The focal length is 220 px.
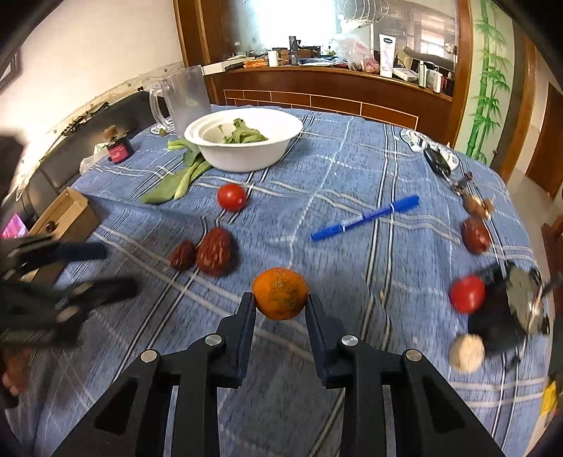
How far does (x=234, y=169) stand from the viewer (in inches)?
9.75

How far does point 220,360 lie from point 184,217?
0.169m

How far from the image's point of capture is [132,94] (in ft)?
2.818

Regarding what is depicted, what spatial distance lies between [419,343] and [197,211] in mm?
232

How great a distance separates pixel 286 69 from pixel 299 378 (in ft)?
2.995

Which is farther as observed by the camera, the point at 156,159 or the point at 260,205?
the point at 156,159

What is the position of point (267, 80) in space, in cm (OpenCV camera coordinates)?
(-4.4, -68.1, 72.1)

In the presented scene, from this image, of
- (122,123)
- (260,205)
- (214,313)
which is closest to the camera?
(214,313)

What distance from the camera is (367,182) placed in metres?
0.228

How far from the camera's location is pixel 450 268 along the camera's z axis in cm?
14.7

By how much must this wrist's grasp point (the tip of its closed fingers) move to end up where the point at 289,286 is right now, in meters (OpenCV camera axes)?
(0.005, -0.013, -0.017)

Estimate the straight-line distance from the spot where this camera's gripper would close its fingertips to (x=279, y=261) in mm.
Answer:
48

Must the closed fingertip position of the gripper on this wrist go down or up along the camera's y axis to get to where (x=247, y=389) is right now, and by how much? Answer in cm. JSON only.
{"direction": "down", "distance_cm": 5.6}

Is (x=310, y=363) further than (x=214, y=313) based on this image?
No

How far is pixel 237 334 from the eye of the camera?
81mm

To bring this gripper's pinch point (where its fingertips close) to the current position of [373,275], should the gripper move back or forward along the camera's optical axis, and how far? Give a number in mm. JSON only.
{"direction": "forward", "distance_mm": 25}

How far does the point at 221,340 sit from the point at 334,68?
2.767 ft

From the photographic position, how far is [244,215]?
0.207 metres

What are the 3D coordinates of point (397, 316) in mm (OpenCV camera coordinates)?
(84, 52, 129)

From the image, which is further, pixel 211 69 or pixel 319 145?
pixel 211 69

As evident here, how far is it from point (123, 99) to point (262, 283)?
4.831 ft

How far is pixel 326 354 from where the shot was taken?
7.1cm

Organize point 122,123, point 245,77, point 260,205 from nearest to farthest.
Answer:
point 260,205 < point 245,77 < point 122,123

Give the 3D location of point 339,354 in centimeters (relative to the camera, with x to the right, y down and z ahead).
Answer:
(2.3, 4.2, 7.2)

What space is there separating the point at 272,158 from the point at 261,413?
24.8 cm

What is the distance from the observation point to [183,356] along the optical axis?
2.70 inches

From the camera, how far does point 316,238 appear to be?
18.0 cm
